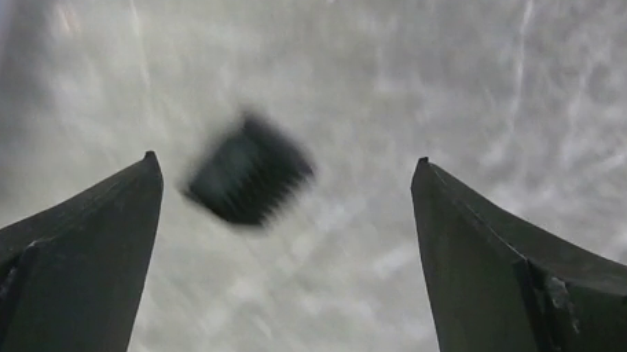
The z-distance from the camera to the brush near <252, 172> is 26 cm.
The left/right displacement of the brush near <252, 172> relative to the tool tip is 2 cm left.
